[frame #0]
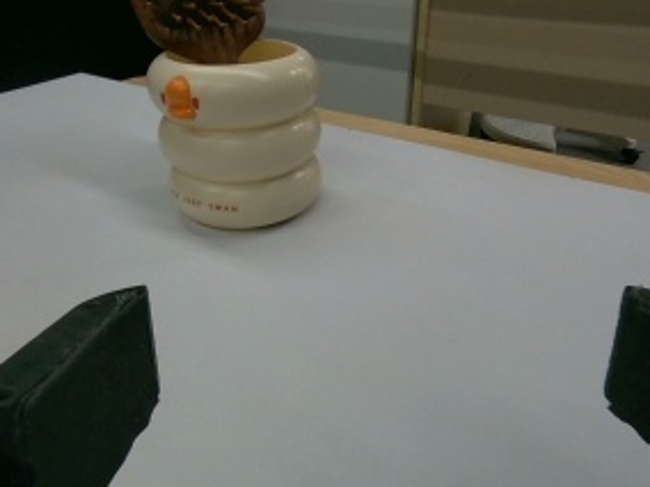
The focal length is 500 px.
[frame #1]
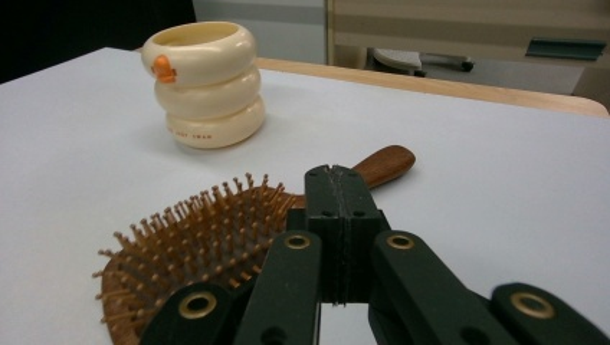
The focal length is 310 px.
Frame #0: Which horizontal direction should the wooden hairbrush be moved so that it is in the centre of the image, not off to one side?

right

